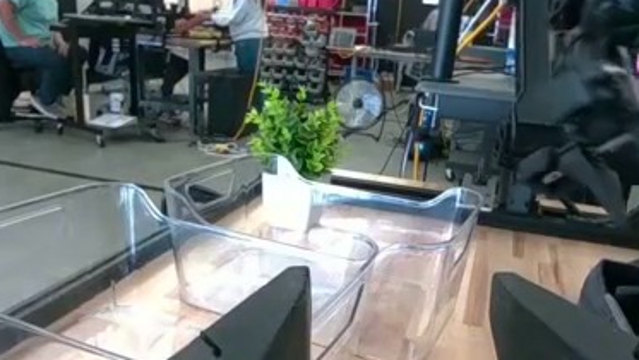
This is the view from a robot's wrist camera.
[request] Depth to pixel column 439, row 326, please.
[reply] Depth: 40.2 centimetres.
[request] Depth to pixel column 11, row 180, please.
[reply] Depth: 296.8 centimetres.
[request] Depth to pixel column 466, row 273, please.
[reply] Depth: 47.0 centimetres.
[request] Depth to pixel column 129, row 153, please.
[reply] Depth: 340.8 centimetres.
